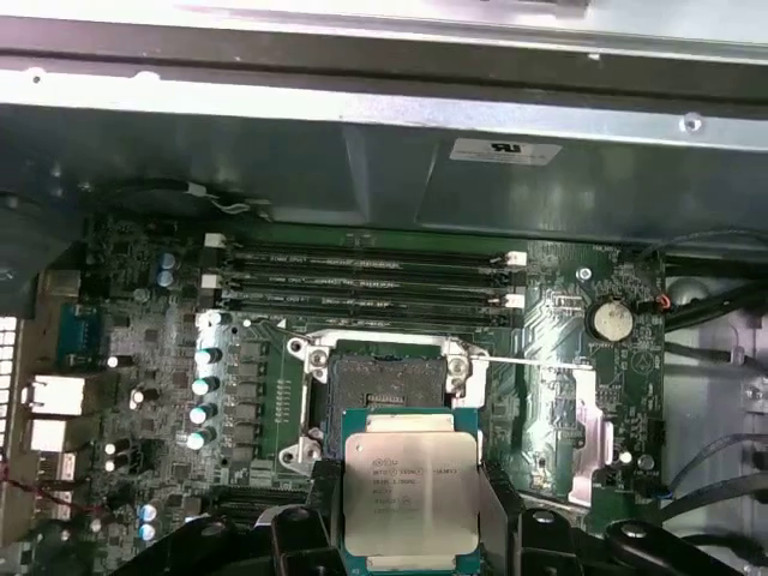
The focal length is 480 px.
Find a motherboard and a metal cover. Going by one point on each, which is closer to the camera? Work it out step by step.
Motherboard: pixel (244, 333), depth ~ 26.0 cm
Metal cover: pixel (409, 480), depth ~ 15.1 cm
Depths: 15.1 < 26.0
Closer: metal cover
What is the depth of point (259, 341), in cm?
26.0
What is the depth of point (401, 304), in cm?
26.0
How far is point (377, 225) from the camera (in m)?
0.250
